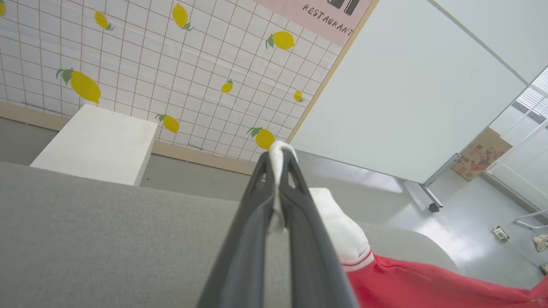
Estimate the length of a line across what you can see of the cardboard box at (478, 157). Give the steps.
Real size ≈ 48.7 cm
Edges: (460, 175), (500, 137)
Size in pixels = sqrt((500 - 460)^2 + (175 - 137)^2) = 55 px
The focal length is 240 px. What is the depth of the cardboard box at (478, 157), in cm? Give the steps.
Depth = focal length * real size / size in pixels = 240 * 48.7 / 55 = 212.5 cm
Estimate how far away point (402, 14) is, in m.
0.878
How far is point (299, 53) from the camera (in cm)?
72.5
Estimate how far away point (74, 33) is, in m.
0.599
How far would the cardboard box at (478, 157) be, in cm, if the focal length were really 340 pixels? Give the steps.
Depth = focal length * real size / size in pixels = 340 * 48.7 / 55 = 301.1 cm
